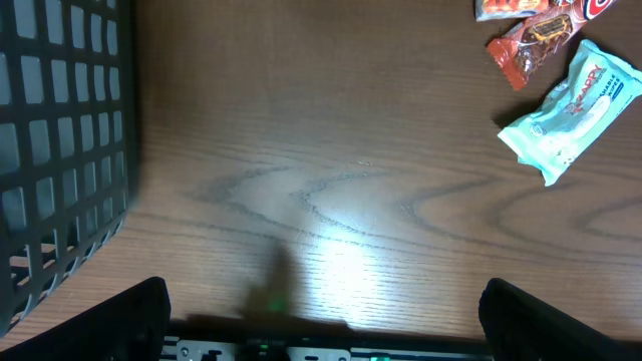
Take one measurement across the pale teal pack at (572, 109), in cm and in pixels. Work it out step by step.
Actual span ≈ 5.6 cm
Edge pixels: (552, 91), (599, 134)
Span in pixels = √((599 − 552)² + (134 − 91)²) = 64 px
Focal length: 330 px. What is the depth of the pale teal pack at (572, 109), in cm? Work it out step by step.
Distance = focal length × actual span ÷ span in pixels = 330 × 5.6 ÷ 64 = 28.9 cm
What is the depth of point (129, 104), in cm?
31.4
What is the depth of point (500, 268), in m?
0.367
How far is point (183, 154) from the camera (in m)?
0.344
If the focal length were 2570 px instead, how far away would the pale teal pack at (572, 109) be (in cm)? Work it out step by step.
Distance = focal length × actual span ÷ span in pixels = 2570 × 5.6 ÷ 64 = 224.9 cm
